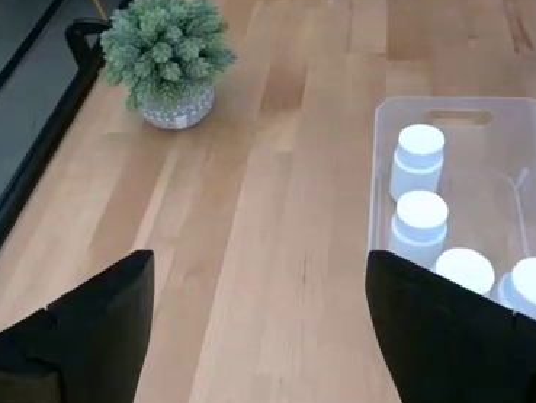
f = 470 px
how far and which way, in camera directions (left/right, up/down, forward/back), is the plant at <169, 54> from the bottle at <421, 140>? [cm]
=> left by 22.2, up by 9.7, forward by 8.4
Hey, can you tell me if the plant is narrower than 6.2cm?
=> No
